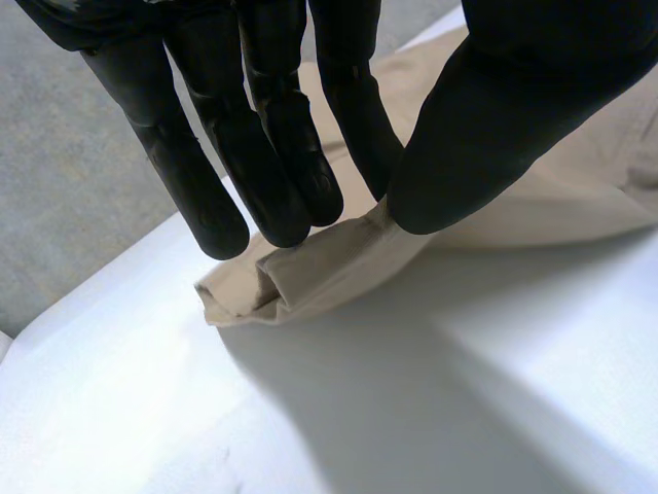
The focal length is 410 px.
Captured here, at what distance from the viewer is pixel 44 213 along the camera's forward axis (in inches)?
24.98

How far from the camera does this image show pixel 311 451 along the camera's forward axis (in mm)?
198

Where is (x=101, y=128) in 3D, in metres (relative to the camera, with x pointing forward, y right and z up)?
(0.630, -0.360, 0.193)

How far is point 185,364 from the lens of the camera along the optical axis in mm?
317

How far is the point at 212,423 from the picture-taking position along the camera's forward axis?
247 mm

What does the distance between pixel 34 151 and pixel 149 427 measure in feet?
1.747

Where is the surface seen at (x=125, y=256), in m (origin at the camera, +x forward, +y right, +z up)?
(0.665, -0.338, -0.011)

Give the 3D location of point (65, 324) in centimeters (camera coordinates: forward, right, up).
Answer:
(55.7, -36.8, -10.3)

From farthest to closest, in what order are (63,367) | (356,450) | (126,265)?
(126,265)
(63,367)
(356,450)

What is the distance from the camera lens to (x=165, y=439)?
0.852 ft

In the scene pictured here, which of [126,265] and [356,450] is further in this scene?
[126,265]

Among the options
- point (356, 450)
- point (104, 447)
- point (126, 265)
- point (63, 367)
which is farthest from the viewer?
point (126, 265)

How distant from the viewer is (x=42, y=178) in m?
0.619

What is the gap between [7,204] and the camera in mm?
611

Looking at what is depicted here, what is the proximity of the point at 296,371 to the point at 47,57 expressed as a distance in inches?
24.34

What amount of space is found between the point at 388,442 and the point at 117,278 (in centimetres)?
55.1

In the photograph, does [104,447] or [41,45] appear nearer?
[104,447]

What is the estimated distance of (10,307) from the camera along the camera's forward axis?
0.656 meters

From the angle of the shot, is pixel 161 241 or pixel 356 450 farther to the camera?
pixel 161 241

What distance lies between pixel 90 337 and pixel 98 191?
11.22 inches

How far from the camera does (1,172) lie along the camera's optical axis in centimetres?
59.6

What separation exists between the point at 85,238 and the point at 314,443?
2.056 ft

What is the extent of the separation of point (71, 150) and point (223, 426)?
575 millimetres
